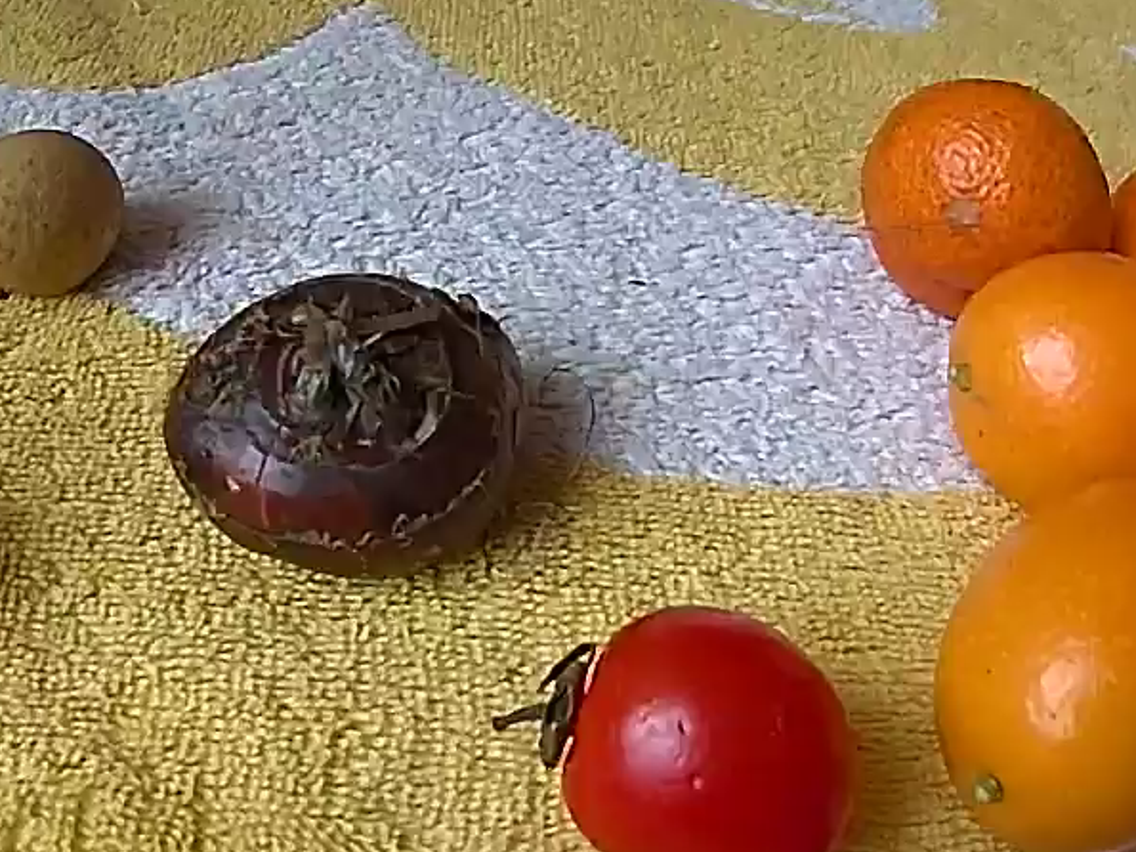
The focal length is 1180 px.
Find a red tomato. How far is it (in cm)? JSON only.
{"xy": [705, 766], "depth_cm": 10.0}
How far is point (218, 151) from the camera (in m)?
0.195
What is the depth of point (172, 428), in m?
0.136
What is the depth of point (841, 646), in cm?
13.3
